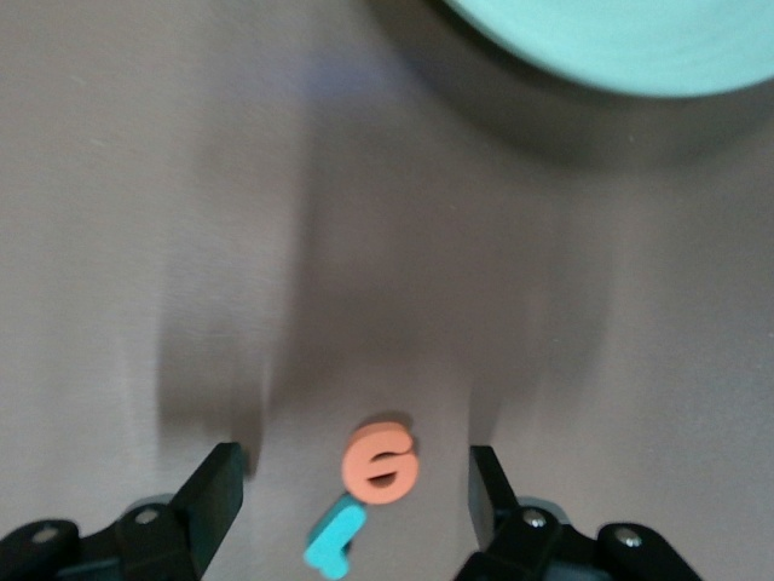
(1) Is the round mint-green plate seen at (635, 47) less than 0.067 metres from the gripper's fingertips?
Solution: no
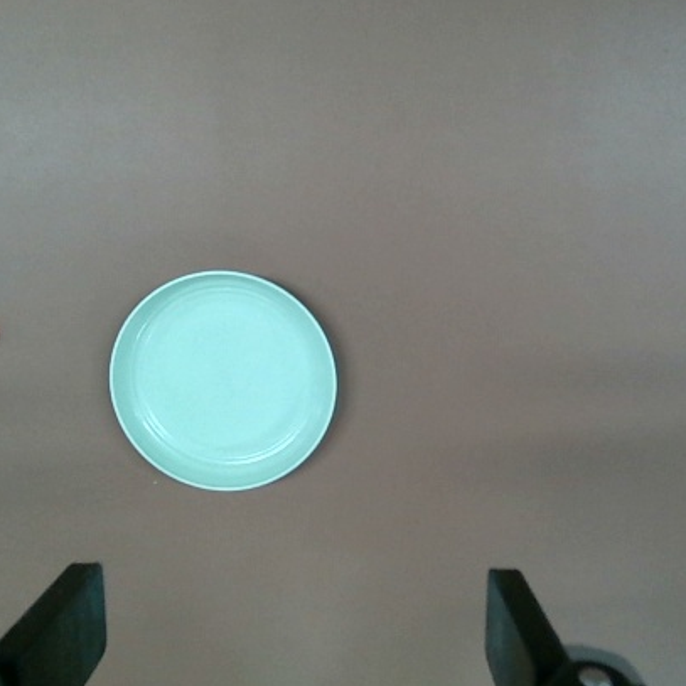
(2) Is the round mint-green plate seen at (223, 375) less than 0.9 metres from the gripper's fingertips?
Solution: yes
